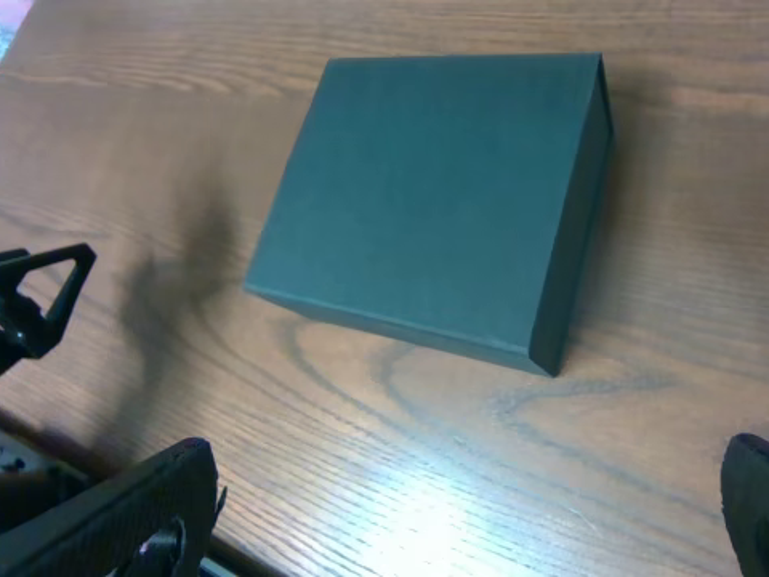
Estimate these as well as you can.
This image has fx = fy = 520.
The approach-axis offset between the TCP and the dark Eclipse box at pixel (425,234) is 21.8 centimeters.
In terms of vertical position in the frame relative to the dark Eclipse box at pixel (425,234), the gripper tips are further down.
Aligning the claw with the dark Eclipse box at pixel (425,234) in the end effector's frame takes 2.3 centimeters to the left and 2.8 centimeters down.
